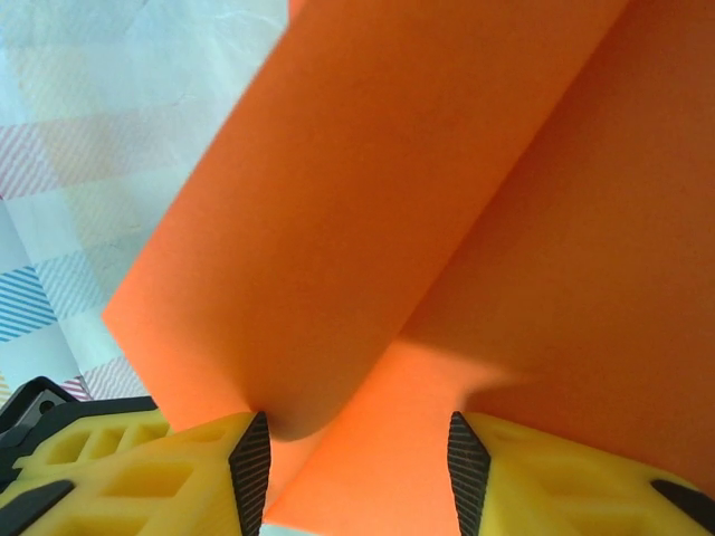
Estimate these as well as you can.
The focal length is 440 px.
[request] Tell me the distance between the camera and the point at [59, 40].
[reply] 7.2 inches.
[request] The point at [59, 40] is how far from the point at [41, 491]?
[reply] 7.6 inches.
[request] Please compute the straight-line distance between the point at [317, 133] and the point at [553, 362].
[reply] 2.1 inches.
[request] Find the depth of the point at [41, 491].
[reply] 2.4 inches.
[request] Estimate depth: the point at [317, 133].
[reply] 2.7 inches.
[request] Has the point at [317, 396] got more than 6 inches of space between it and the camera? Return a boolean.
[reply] False
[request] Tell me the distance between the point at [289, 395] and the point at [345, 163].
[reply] 1.9 inches.
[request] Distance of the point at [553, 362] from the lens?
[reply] 2.9 inches.
